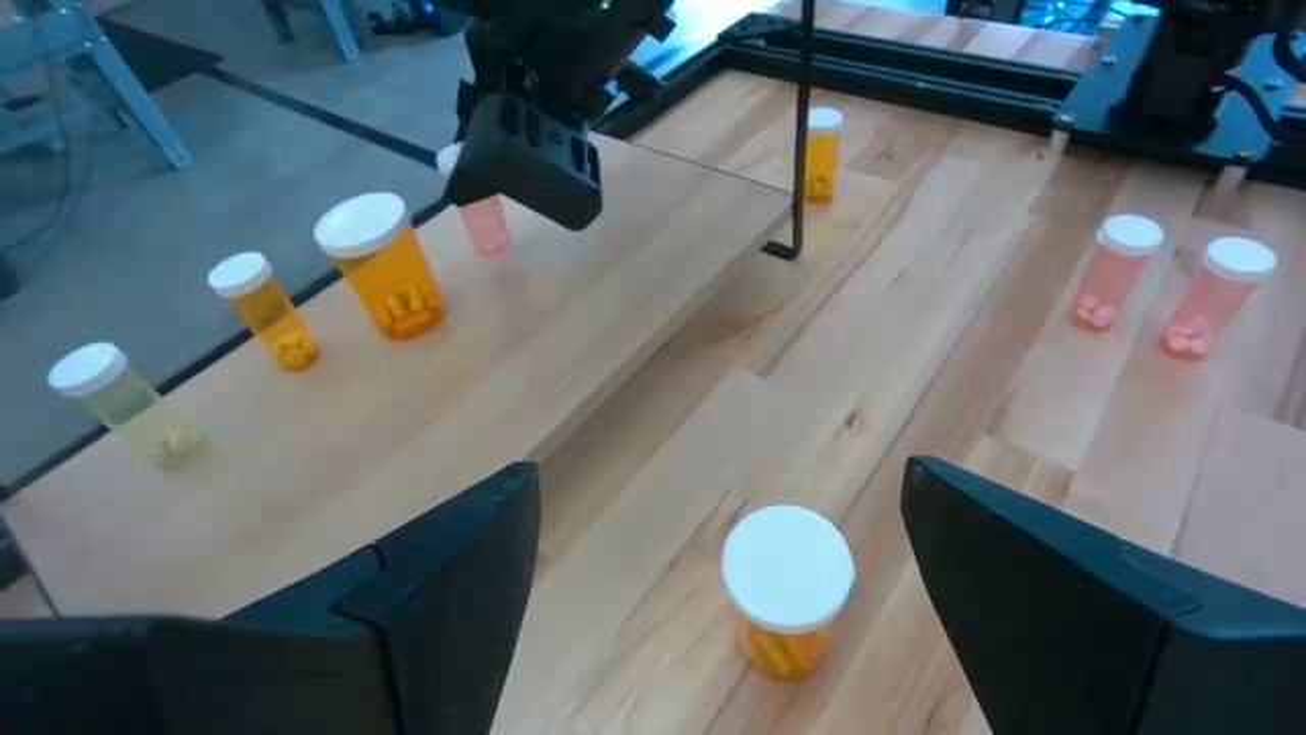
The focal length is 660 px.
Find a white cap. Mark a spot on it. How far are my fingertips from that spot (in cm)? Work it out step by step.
Where the fingertips would meet: pixel (721, 489), depth ≈ 11.0 cm
White cap: pixel (790, 595), depth ≈ 22.1 cm
Forward = object depth - fingertip depth = 22.1 - 11.0 = 11.1 cm
Right of the fingertips ≈ 3.4 cm
Down from the fingertips ≈ 5.5 cm
Straight-line distance = √(forward² + right² + down²) = √(11.1² + 3.4² + 5.5²) = 12.8 cm
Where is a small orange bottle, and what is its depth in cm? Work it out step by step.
Position in the image: (262, 307)
Edge pixels: (226, 258), (315, 362)
Span in pixels = √((315 - 226)² + (362 - 258)²) = 137 px
True span ≈ 6.6 cm
Distance from the camera = focal length · true span / span in pixels = 660 · 6.6 / 137 = 31.8 cm
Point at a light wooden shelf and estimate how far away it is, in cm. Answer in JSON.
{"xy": [635, 254], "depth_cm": 38.8}
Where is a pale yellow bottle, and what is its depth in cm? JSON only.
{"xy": [113, 395], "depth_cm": 28.6}
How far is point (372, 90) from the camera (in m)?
2.84
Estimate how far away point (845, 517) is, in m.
0.31
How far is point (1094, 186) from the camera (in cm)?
45.5
